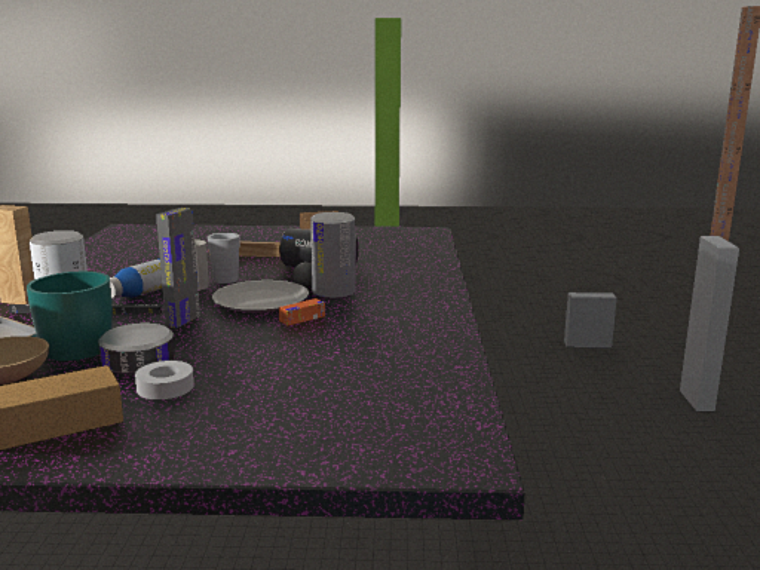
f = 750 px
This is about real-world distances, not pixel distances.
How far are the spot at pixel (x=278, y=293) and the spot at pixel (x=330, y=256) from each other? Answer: 108 mm
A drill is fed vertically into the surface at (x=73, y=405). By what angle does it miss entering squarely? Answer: 90 degrees
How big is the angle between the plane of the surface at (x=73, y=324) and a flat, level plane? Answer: 86 degrees
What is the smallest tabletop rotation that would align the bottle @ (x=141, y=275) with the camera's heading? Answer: 34 degrees
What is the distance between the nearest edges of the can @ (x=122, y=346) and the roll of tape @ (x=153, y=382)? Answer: 16 mm
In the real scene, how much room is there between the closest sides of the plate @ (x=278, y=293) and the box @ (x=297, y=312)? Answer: 18 mm
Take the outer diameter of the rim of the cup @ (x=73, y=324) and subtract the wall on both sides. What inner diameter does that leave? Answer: 86 mm
